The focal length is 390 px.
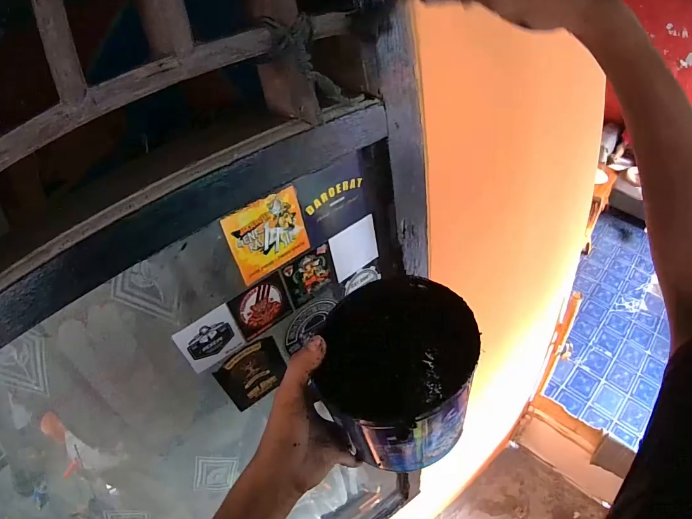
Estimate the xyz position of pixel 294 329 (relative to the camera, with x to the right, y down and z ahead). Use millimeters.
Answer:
(-54, 74, 407)

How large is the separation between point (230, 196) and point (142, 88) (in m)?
0.11

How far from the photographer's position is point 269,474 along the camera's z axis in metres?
0.28

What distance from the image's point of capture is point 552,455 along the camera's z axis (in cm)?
148.3

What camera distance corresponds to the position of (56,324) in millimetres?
298

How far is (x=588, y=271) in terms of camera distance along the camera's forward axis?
245.7 cm

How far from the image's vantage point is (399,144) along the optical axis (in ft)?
1.19

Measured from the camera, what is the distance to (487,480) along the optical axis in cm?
150.6

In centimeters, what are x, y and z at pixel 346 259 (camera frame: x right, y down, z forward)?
(0.1, 0.0, 42.0)

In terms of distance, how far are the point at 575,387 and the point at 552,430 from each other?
54.9 cm

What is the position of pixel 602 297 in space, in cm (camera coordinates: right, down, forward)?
(178.3, 27.1, 227.3)

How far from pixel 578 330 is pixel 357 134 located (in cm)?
235.9

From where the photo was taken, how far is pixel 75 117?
0.585ft

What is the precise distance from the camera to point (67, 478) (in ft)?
4.73

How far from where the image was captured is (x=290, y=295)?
0.39 m
